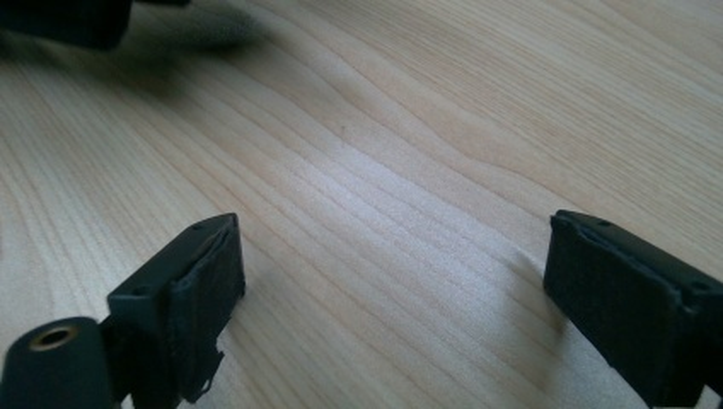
> Can you tell how far the surface at (103, 179) is from the camera? Give it in centimeters. Answer in a sentence.
The surface at (103, 179) appears at a camera distance of 12 cm.
> How far does the surface at (488, 232) lie from the point of view of this shot? Give it in centimeters. Answer in a sentence.
The surface at (488, 232) lies at roughly 11 cm from the camera.
> The surface at (618, 164) closer than the surface at (416, 331)?
no
> Find the distance between the surface at (476, 384) and the camera. Give it in centimeters. Answer in a sentence.
Relative to the camera, the surface at (476, 384) sits at a depth of 9 cm.
> Which is closer: the surface at (350, 79), the surface at (561, 242)? Answer in a sentence.
From the camera's viewpoint, the closer of the surface at (350, 79) and the surface at (561, 242) is the surface at (561, 242).
